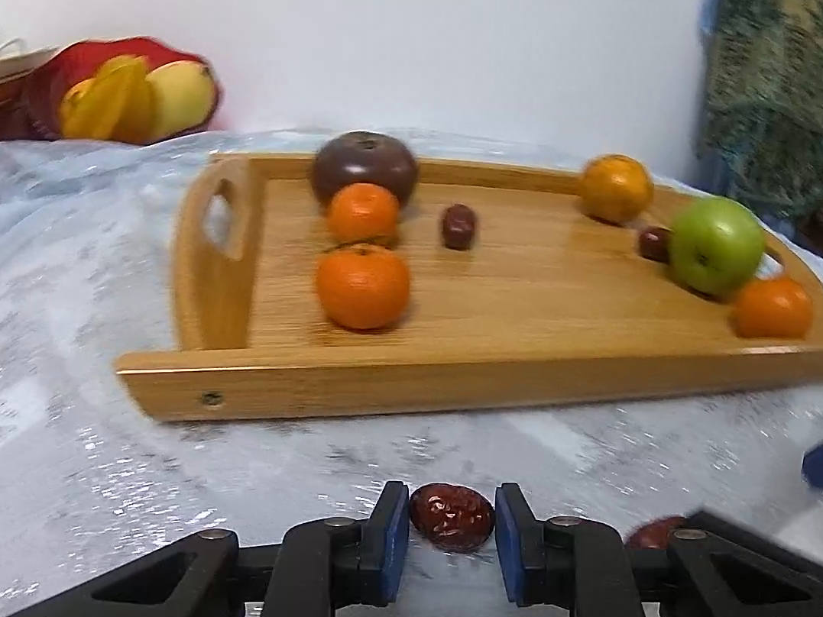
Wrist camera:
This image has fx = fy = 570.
the tangerine at (363,285) breadth (millimetres)	37
d(the green apple at (715,237), the tray at (554,313)) (millimetres)	107
the green apple at (715,237)/the tangerine at (363,285) closer to camera	tangerine
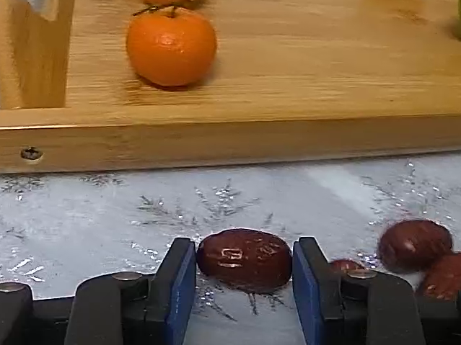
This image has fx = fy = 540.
d(the tangerine at (172,46), the tray at (336,63)) (millimetres)	95
the tangerine at (172,46)/the tray at (336,63) closer to camera	tangerine
